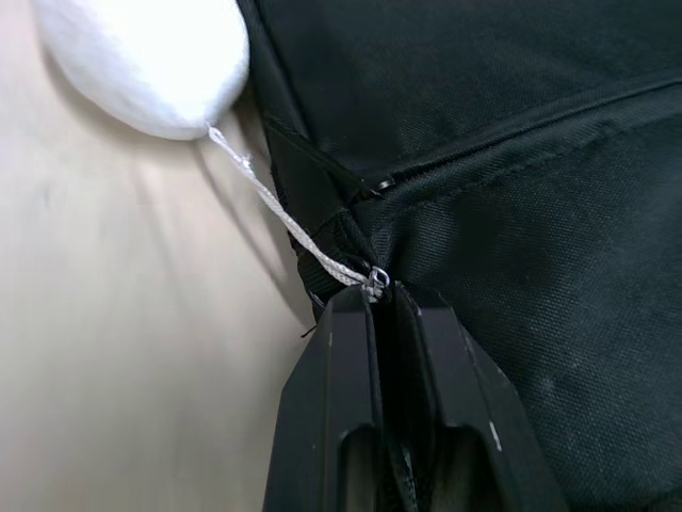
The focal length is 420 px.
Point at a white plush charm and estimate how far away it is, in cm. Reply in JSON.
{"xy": [162, 63], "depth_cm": 11.5}
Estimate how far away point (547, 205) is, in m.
0.10
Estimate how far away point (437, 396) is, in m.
0.06
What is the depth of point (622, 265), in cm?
10.0
